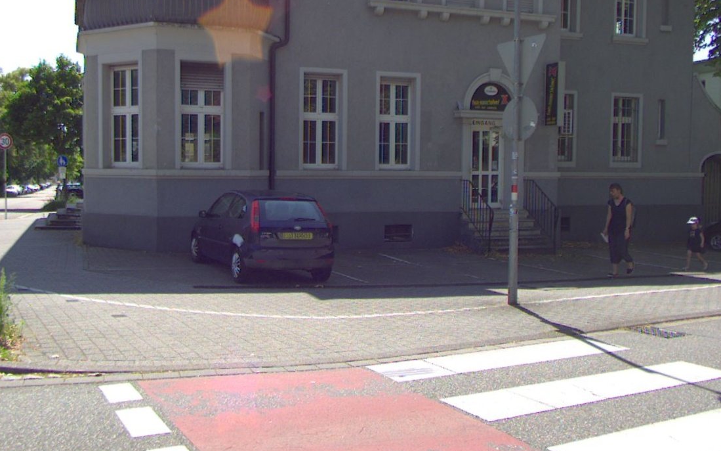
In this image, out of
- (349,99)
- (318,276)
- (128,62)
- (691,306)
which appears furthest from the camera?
(349,99)

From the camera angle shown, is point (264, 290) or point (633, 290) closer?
point (264, 290)

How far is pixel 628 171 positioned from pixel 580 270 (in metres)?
9.44

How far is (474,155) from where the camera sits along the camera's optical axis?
1772 centimetres

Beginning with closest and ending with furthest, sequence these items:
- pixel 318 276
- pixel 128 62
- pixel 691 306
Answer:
1. pixel 691 306
2. pixel 318 276
3. pixel 128 62

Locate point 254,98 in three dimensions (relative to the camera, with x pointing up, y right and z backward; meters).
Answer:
(2.75, -2.39, -14.28)

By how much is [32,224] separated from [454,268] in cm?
1198

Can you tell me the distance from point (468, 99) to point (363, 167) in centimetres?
351

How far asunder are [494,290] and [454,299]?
125cm

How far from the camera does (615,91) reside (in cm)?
2127

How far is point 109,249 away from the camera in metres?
12.6

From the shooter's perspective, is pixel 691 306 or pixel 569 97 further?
pixel 569 97

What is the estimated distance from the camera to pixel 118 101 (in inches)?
626

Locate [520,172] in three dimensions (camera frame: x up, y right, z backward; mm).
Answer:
(1367, 4164, -17951)

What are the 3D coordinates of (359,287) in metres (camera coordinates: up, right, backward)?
(-0.90, -0.03, -9.95)

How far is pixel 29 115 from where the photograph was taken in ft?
114

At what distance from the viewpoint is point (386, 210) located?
16.3m

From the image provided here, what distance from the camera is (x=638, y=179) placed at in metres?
21.9

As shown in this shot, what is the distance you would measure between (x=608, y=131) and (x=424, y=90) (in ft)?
25.1

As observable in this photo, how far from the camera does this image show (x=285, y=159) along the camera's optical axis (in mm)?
15074

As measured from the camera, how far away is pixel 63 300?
752 cm

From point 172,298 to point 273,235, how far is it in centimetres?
229

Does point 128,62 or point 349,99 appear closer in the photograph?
point 128,62
